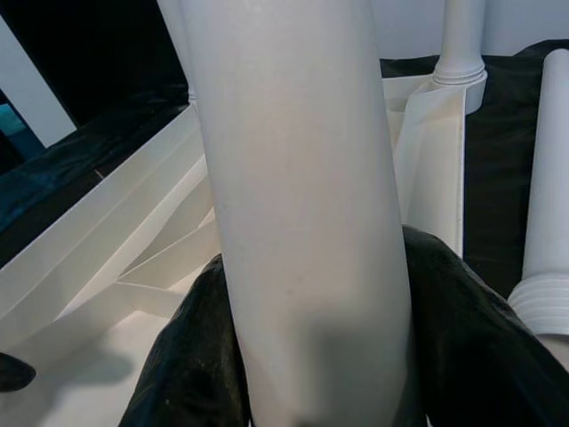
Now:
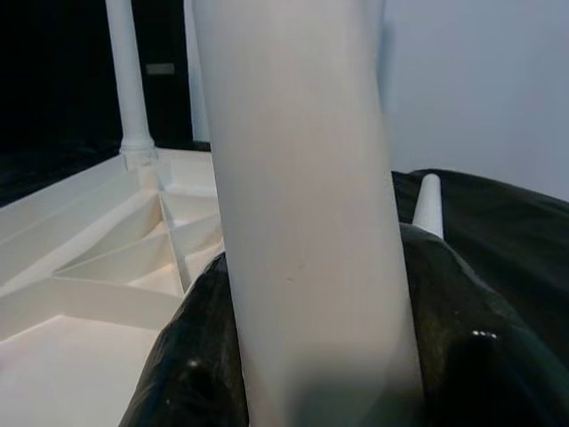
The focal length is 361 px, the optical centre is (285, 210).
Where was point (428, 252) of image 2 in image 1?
on the gripper
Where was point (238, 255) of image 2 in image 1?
moved
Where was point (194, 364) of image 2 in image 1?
on the gripper
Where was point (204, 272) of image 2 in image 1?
on the gripper
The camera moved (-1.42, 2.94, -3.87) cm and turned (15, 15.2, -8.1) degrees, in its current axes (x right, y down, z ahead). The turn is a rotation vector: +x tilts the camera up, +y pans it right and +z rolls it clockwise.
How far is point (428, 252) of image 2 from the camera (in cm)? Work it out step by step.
Same point in image 1: it moves with the camera, so can't triangulate
Estimated depth ≈ 6.9 cm
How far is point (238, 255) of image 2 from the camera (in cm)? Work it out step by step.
Same point in image 1: it moved, so can't triangulate
Estimated depth ≈ 6.5 cm
